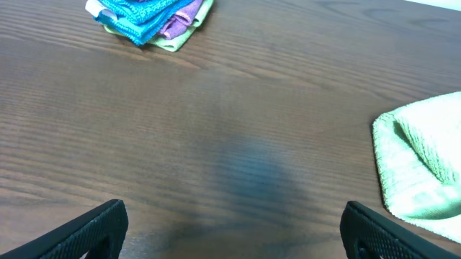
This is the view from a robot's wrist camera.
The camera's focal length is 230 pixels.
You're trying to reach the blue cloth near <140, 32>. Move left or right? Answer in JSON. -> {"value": "left"}
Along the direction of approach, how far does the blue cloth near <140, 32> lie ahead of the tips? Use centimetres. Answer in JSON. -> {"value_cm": 21.1}
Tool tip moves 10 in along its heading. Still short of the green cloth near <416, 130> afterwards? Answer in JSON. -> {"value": false}
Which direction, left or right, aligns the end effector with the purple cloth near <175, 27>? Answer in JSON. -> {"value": "left"}
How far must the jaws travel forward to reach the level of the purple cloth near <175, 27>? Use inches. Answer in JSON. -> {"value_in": 9.9}
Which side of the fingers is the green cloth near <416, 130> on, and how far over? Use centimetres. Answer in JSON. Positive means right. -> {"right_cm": 20.6}
